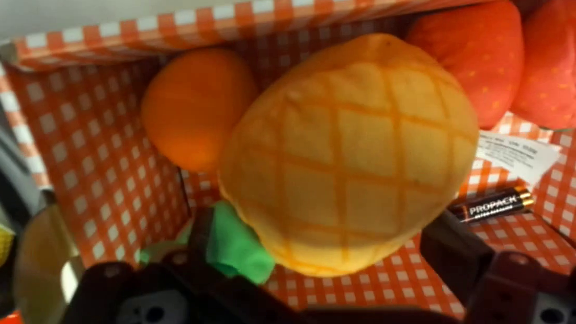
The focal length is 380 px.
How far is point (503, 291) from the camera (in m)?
0.092
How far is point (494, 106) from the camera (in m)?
0.159
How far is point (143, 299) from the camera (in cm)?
11.0
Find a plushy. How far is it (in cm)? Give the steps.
Location: (347, 160)
Endpoints: (255, 232), (448, 72)
Size in pixels = sqrt((448 - 255)^2 + (232 - 72)^2) = 251 px
Actual size: about 8.7 cm
Depth = focal length * actual size / size in pixels = 380 * 8.7 / 251 = 13.2 cm
